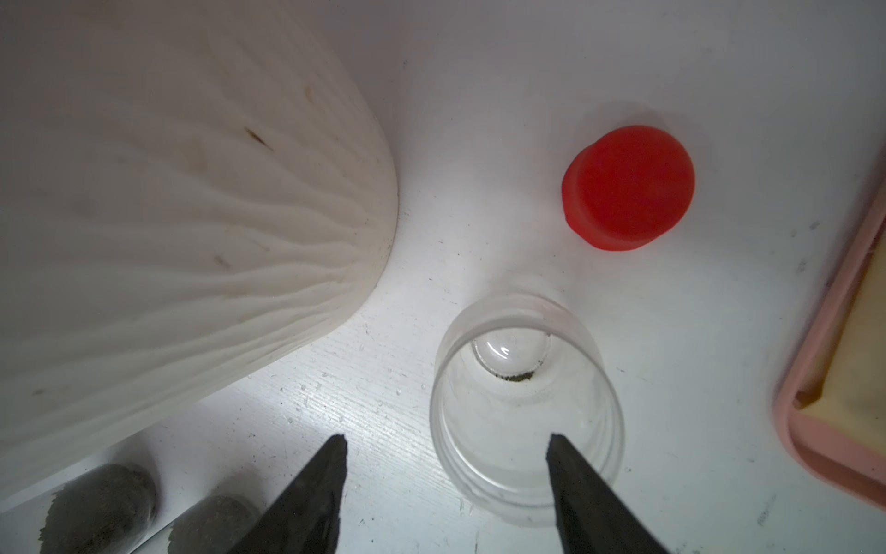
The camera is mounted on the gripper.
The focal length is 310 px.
which way in the cam pic up or down so the jaws face the red lid near 629,181 -> I'd say up.
In this wrist-cam shot, is the red lid near 629,181 on the left or the right side of the fingers? -> Confirmed: right.
How far ahead of the fingertips, in the direction they point, is the red lid near 629,181? Use cm. -> About 12.6 centimeters, forward only.
